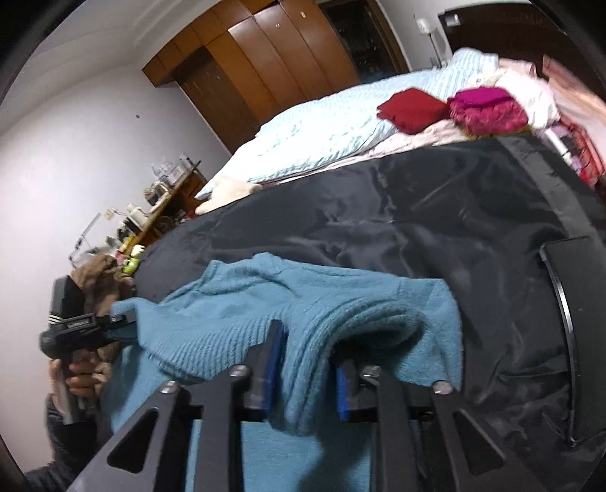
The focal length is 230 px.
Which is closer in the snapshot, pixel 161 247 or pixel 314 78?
pixel 161 247

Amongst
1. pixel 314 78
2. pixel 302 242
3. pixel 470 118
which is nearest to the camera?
pixel 302 242

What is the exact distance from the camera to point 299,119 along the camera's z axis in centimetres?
129.3

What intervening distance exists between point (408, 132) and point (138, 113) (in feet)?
10.922

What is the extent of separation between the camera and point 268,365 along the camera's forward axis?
84 millimetres

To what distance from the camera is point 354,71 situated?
2174 mm

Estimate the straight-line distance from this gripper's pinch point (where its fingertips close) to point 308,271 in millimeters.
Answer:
96

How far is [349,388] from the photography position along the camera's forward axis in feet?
0.242

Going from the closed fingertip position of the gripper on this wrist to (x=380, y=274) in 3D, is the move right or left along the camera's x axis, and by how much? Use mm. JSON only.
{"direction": "right", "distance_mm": 59}

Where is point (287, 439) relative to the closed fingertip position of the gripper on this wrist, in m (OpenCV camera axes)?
(-0.014, 0.085, 0.002)

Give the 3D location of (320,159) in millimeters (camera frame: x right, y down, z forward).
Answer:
(56, -405, 818)

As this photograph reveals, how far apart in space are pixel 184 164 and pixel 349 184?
10.101 feet

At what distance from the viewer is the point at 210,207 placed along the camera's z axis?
82.2 centimetres

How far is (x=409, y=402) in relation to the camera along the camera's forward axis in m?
0.065

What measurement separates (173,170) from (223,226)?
2.695 metres

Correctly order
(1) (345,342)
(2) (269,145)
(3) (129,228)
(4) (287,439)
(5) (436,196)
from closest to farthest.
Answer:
(1) (345,342) < (4) (287,439) < (5) (436,196) < (2) (269,145) < (3) (129,228)

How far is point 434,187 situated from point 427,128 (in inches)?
26.24

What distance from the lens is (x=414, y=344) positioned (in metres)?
0.114

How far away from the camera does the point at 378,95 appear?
41.40 inches

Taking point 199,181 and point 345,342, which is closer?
point 345,342

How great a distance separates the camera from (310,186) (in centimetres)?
36.1

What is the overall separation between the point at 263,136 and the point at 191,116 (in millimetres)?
2804

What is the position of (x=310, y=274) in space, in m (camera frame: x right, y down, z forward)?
(0.005, 0.008, 0.214)

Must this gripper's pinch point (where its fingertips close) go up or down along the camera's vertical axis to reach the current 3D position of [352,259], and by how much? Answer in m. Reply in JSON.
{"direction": "up", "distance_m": 0.043}

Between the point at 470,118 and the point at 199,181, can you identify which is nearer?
the point at 470,118

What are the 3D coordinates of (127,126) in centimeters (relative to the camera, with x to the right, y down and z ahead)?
(-223.8, -176.4, 188.9)

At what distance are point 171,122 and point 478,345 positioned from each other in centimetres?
390.5
